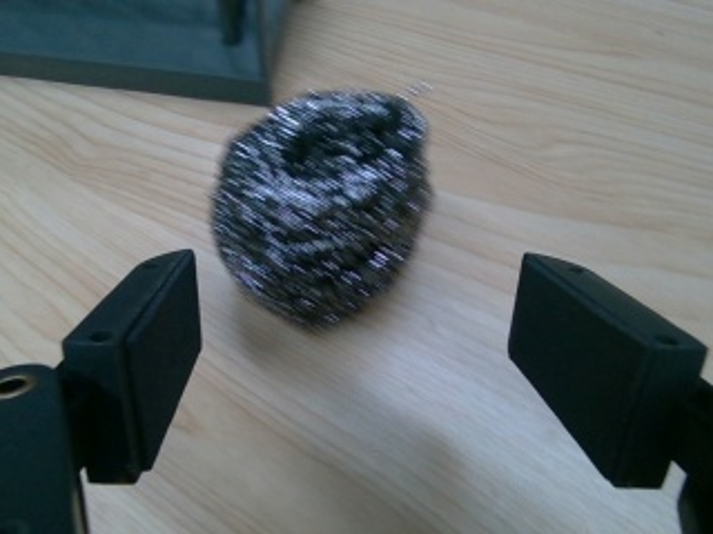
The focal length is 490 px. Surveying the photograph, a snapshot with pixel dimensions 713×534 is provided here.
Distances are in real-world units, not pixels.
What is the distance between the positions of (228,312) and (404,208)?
64 mm

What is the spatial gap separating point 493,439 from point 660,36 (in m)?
0.211

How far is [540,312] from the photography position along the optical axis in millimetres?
94

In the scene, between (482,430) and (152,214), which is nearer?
(482,430)

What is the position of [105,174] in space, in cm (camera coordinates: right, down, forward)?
(-9.6, -3.6, 17.8)

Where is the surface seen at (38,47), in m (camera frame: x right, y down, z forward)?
(-0.139, -0.096, 0.199)

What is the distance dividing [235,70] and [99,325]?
0.154m

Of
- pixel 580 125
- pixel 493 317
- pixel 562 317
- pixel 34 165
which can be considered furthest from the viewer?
pixel 580 125

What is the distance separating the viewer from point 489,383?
14.1cm

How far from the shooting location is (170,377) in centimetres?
8.2

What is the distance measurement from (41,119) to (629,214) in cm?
23.3

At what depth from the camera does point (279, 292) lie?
4.81 inches

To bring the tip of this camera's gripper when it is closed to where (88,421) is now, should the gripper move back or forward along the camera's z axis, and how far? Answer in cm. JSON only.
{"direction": "back", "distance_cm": 4.8}

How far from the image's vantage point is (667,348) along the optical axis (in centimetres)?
6.9

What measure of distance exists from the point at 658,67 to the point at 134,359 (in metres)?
0.247

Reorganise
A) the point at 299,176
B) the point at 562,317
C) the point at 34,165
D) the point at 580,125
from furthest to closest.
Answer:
the point at 580,125, the point at 34,165, the point at 299,176, the point at 562,317

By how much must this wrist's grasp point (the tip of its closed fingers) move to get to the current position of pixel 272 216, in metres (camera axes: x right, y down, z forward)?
(-0.019, -0.018, 0.002)

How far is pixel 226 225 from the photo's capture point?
12.1 centimetres

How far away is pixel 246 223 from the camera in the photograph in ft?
0.384

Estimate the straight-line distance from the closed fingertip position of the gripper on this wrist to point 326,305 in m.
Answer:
0.018

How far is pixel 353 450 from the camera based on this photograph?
129mm

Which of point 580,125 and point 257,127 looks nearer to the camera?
point 257,127

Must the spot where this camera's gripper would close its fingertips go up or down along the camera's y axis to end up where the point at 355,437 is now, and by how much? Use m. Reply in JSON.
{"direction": "down", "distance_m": 0.040}

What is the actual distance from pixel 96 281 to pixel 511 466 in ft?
0.447

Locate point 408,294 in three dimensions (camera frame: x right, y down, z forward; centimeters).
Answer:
(1.6, 0.9, 15.5)

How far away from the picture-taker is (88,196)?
17.2 cm

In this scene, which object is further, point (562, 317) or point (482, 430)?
point (482, 430)
